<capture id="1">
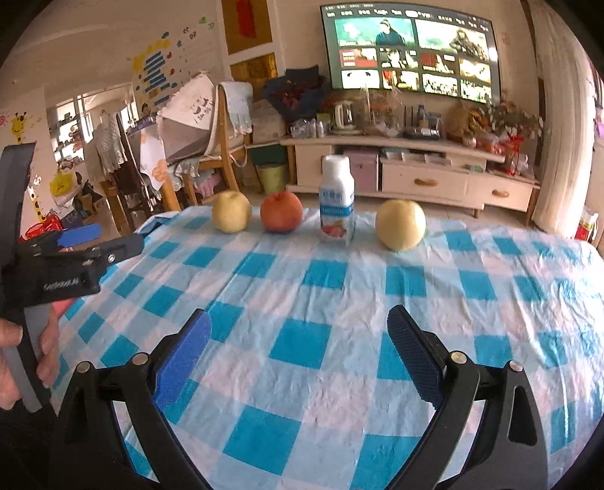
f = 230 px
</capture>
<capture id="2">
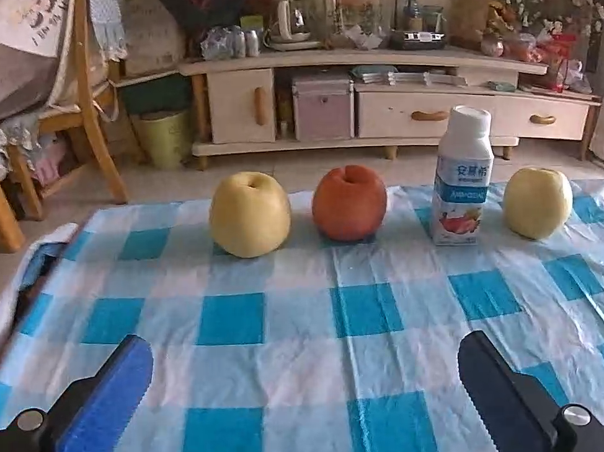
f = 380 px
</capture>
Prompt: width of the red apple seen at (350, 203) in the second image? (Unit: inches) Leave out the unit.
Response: 2.9

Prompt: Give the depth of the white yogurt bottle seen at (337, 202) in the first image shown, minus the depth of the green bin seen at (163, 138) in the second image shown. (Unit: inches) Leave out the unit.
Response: -43.8

